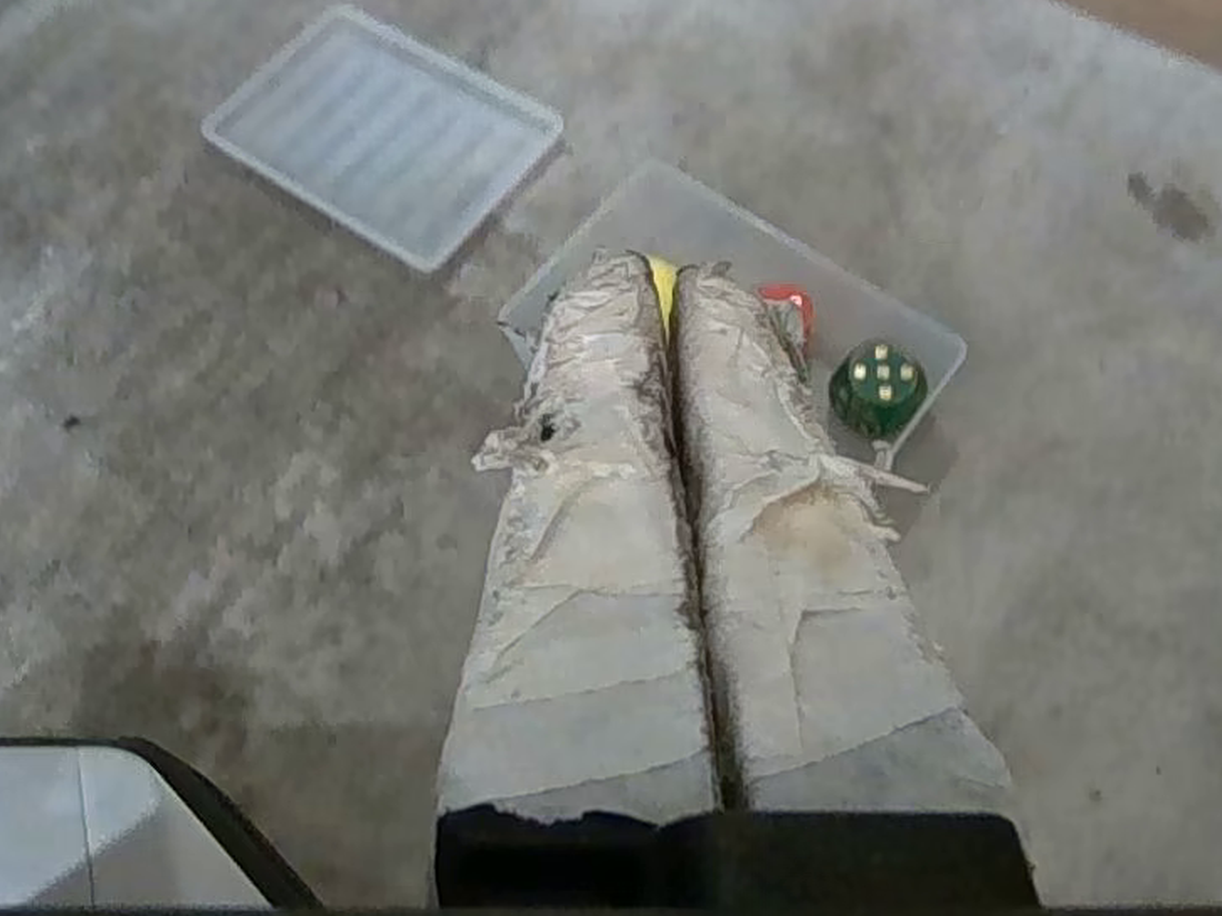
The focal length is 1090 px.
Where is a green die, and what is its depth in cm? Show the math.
Position in the image: (876, 389)
Edges: (851, 431), (905, 350)
Size in pixels = √((905 − 851)² + (431 − 350)²) = 97 px
Real size ≈ 6.4 cm
Distance from the camera = focal length × real size ÷ size in pixels = 1090 × 6.4 ÷ 97 = 71.9 cm
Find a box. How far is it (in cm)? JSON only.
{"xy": [916, 333], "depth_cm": 73.3}
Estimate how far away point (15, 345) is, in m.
0.846
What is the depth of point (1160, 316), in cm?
78.1
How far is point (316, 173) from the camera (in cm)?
90.3
